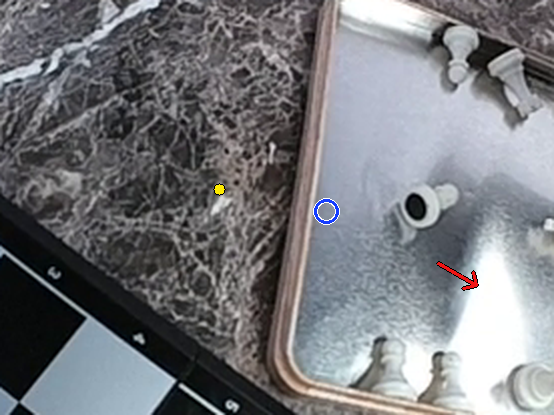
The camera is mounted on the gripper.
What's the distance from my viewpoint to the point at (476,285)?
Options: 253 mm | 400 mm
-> 253 mm
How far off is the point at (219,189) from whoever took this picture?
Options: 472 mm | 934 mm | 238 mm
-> 238 mm
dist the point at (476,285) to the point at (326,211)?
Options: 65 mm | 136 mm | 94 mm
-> 65 mm
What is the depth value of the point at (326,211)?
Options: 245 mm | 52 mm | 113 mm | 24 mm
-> 245 mm
